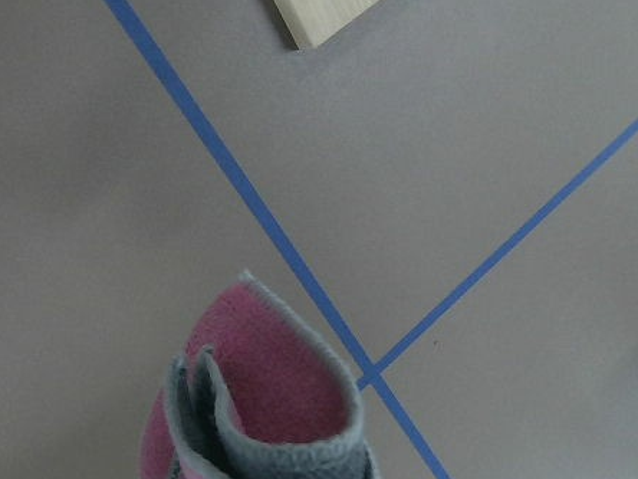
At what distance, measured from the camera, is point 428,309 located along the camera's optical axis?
0.51 m

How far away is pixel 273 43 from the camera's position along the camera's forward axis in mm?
401

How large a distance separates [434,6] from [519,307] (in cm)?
25.3

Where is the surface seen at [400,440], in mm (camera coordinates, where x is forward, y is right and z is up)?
(531, 65, -161)

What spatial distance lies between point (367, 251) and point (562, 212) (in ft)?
0.63

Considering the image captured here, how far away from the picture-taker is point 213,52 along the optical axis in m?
0.38

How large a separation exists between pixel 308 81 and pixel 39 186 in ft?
0.56

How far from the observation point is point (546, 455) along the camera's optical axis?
0.63 metres

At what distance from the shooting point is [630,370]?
2.189ft

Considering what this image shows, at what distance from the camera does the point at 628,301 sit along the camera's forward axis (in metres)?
0.64

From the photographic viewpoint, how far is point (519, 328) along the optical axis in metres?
0.57

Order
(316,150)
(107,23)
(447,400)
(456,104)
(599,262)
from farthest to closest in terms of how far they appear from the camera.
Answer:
(599,262) > (447,400) > (456,104) > (316,150) > (107,23)

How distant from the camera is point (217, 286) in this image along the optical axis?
16.44 inches

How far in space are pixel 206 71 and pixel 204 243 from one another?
0.10m

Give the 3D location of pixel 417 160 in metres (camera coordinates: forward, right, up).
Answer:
(0.476, 0.068, 0.055)

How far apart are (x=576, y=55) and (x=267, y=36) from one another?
26.1cm

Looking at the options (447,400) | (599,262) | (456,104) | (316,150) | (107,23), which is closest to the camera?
(107,23)

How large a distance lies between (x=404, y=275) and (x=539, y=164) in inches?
5.67

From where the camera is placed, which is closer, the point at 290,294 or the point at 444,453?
the point at 290,294

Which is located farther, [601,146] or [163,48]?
[601,146]

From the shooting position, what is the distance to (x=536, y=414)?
24.05 inches

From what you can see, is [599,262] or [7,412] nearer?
[7,412]

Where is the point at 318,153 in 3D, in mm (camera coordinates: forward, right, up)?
(433, -1, 55)
